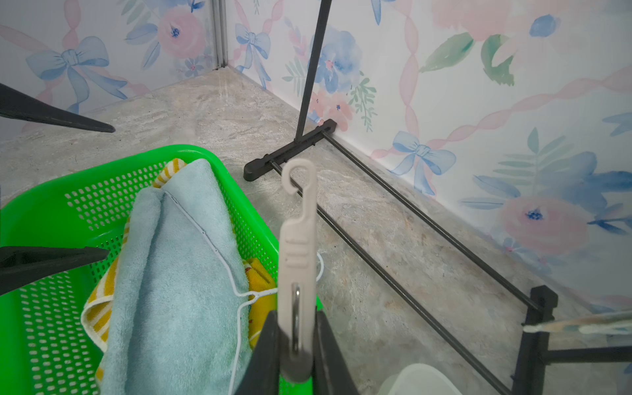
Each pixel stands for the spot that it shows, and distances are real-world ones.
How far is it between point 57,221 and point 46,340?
0.472ft

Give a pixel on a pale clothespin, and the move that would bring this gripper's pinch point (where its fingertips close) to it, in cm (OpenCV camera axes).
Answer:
(296, 239), offset (-0.3, -3.7, -1.6)

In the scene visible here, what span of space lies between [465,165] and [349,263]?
349 mm

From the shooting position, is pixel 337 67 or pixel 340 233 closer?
pixel 340 233

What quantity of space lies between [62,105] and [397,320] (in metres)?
0.828

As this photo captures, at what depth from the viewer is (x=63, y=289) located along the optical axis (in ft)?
0.908

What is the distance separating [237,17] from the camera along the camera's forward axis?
25.72 inches

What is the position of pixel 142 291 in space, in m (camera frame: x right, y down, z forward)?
(-0.183, 0.101, 0.254)

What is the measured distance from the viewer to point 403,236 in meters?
0.479

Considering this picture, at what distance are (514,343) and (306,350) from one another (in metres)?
0.525

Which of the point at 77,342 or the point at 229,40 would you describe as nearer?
the point at 77,342

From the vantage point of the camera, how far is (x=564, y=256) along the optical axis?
1.556 ft

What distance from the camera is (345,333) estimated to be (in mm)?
344

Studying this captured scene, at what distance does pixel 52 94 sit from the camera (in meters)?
0.489

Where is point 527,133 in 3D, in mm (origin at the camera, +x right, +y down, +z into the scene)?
(423, -113, 414)

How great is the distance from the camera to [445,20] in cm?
40.3

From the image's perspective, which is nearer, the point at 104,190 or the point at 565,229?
the point at 104,190

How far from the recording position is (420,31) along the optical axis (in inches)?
16.97
